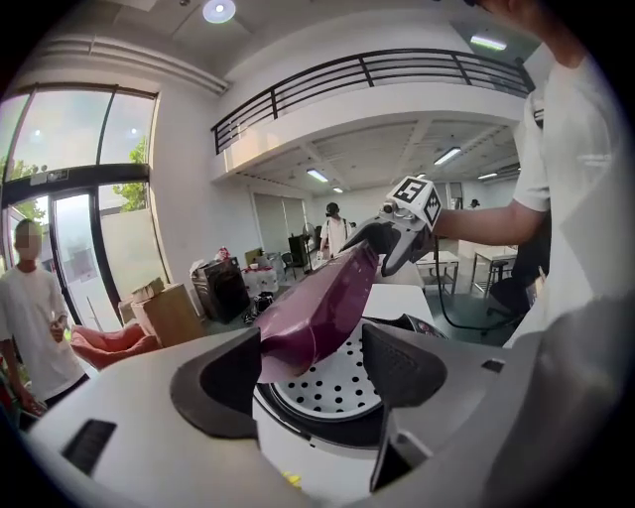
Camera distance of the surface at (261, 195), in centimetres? 416.0
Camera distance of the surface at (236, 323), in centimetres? 189.7
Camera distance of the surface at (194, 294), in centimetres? 204.7
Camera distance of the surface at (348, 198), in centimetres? 545.3
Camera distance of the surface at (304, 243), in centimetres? 480.8
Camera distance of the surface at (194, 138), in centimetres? 207.4
